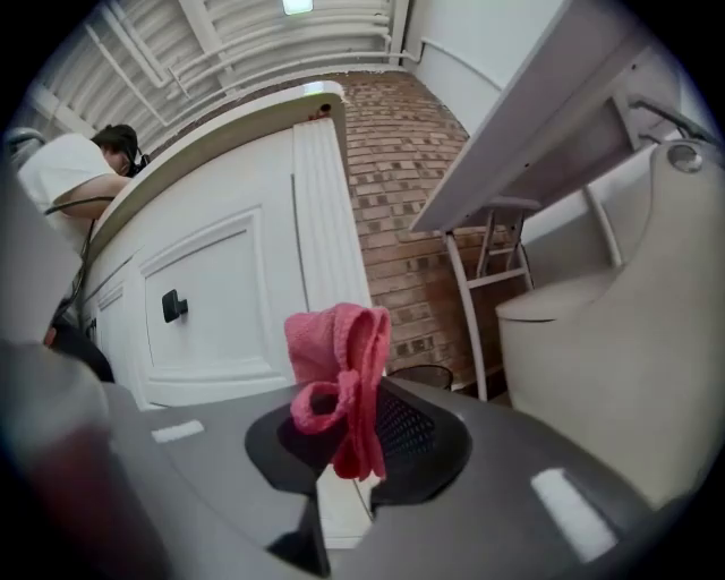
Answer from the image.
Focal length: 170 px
* **the surface at <367, 372>/the surface at <410, 420> closer to camera:** the surface at <410, 420>
* **fluted post position in the image:** <330, 249>
* **estimated depth of the surface at <374, 232>:** 657 mm
